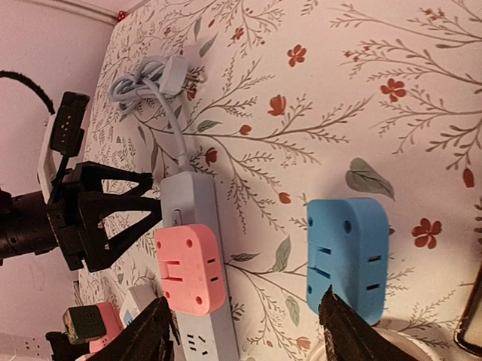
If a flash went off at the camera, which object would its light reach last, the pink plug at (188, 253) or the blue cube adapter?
The pink plug.

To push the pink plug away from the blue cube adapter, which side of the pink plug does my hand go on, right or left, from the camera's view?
Right.

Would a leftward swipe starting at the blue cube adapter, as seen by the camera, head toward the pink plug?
Yes.

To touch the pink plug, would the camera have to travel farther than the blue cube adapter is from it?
Yes.

